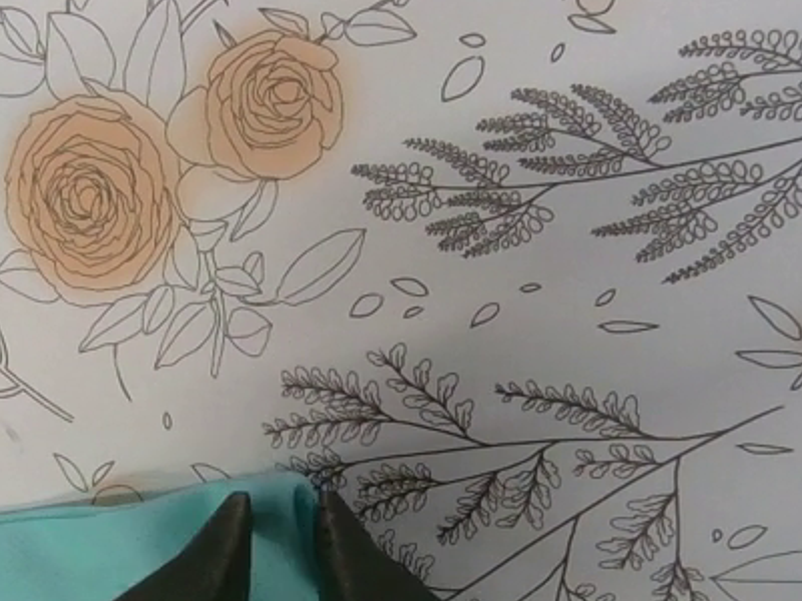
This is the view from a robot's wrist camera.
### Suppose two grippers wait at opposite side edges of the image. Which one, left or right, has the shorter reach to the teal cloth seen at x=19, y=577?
left

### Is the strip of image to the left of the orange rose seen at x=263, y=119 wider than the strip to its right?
no

